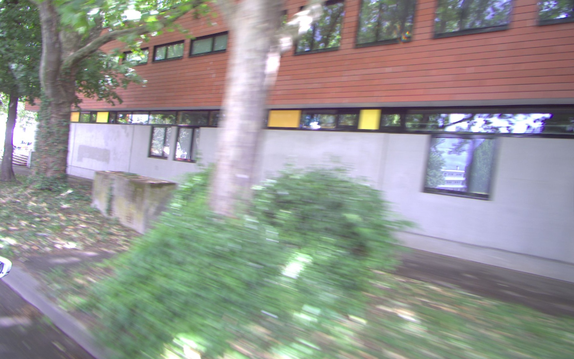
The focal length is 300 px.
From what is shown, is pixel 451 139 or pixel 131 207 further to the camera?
pixel 451 139

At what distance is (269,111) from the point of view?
3.51 m

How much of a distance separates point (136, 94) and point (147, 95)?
926 mm

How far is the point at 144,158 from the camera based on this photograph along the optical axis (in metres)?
14.8

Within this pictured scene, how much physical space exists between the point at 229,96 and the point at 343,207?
6.38 ft

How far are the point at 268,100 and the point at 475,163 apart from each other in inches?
252

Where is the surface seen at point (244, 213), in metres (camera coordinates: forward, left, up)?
(3.26, 0.48, -0.28)

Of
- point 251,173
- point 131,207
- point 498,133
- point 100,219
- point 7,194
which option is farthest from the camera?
point 498,133

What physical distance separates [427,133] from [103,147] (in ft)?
55.7

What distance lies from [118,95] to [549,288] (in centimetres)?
1513

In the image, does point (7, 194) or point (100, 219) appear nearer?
point (100, 219)

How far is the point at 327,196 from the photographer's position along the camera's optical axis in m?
3.94

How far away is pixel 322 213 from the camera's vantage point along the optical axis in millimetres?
3915

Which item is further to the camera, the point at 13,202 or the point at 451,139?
the point at 451,139

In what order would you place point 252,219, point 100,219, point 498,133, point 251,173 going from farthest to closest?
point 498,133 → point 100,219 → point 251,173 → point 252,219

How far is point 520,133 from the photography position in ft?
26.4

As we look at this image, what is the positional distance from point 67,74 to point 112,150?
1008cm

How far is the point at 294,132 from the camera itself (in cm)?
1031

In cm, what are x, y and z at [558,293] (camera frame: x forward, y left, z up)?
(561, -514, -193)

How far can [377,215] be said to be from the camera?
3.65 m

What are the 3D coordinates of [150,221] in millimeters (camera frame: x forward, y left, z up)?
(5782, 2702, -645)

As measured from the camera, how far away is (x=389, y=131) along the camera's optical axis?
863 centimetres

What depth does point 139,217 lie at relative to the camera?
5798mm
